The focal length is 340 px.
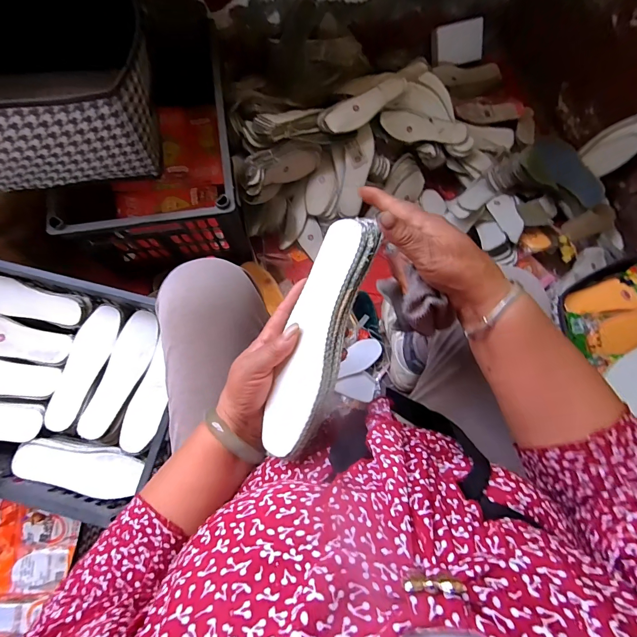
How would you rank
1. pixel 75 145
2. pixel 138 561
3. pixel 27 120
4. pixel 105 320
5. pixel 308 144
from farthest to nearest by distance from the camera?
pixel 308 144
pixel 105 320
pixel 75 145
pixel 27 120
pixel 138 561

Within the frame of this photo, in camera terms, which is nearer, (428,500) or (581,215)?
(428,500)

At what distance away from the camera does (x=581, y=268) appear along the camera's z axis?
77.7cm

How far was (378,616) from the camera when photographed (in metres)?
0.17

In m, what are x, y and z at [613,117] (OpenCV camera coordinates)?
(0.782, -0.533, 0.911)

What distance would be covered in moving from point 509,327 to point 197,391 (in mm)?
314

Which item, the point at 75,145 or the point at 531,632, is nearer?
the point at 531,632

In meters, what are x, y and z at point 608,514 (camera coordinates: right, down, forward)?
(0.212, 0.143, 0.251)

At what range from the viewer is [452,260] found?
28.2 cm

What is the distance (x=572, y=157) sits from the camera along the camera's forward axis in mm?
889

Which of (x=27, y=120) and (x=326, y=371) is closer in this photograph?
(x=326, y=371)

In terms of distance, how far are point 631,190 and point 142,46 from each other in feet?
3.82

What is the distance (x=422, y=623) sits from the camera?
16.0 cm

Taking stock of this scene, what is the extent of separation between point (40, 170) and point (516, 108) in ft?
3.82

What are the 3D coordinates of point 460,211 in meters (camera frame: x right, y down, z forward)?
(0.332, -0.249, 0.802)

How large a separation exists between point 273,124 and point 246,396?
0.66 metres

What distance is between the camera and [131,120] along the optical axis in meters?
0.55

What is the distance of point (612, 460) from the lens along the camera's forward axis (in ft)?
0.87

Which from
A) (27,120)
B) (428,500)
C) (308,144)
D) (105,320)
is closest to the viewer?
(428,500)

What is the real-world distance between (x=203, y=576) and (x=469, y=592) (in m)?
0.15

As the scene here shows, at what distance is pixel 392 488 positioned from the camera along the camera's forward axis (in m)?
0.24

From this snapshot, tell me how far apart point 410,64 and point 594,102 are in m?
0.53

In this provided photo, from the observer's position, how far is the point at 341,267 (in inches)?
12.21
